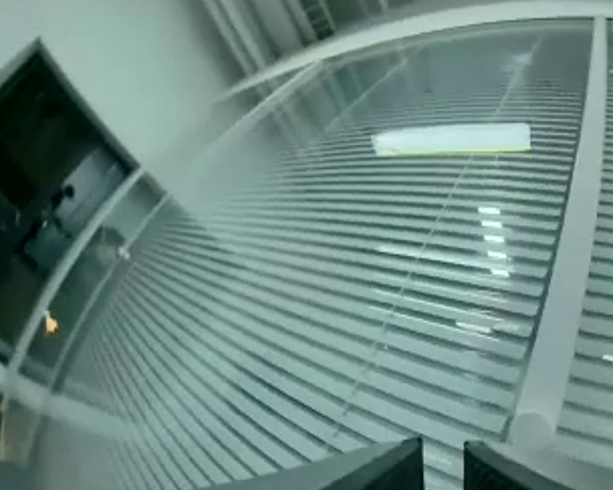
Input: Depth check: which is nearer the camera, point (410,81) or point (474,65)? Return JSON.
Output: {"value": "point (474,65)"}
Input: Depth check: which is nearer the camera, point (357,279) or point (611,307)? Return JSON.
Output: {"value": "point (611,307)"}
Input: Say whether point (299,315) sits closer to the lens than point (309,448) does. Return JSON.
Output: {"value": false}
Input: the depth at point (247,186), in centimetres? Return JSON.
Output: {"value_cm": 75.6}
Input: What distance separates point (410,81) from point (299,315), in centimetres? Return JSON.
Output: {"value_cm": 65.7}
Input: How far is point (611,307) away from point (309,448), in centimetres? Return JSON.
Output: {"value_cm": 31.9}
